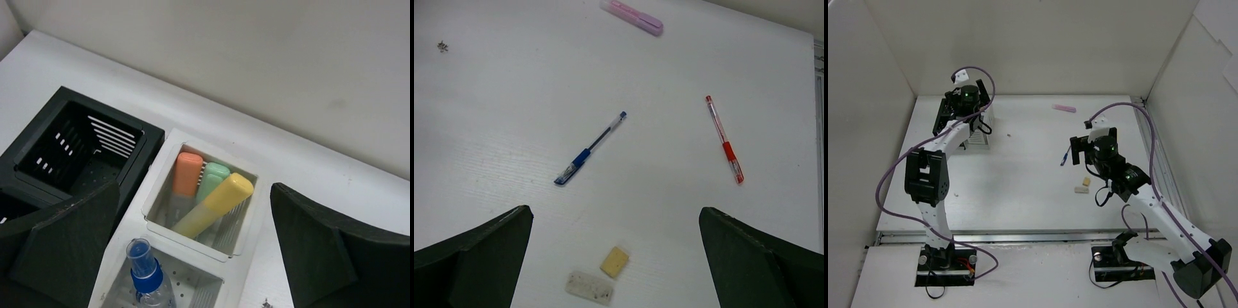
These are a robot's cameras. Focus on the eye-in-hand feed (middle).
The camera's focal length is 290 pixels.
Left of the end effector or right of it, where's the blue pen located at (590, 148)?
left
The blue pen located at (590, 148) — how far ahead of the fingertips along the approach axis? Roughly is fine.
~21 centimetres
